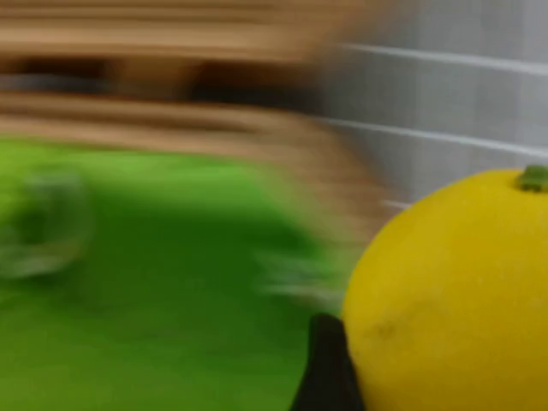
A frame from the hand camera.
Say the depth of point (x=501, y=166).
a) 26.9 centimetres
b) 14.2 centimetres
a)

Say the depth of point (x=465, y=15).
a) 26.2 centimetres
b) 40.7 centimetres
a)

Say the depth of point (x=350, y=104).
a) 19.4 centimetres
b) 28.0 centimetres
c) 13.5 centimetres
b)

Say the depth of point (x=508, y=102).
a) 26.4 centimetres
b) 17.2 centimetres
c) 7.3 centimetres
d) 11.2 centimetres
a)

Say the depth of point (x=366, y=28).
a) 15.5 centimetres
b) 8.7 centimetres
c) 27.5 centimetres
c)

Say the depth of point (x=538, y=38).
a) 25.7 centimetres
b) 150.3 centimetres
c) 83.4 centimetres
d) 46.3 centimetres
a)

